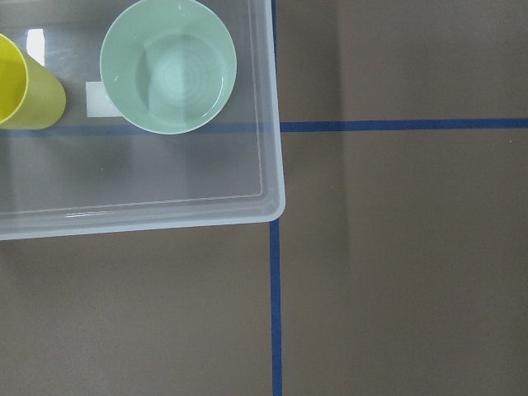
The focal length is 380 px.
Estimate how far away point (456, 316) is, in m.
0.39
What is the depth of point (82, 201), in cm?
38.5
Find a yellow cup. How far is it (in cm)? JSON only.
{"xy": [31, 94], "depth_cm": 31.2}
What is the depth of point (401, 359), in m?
0.40
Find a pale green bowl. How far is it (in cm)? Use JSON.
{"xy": [169, 55], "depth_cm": 37.9}
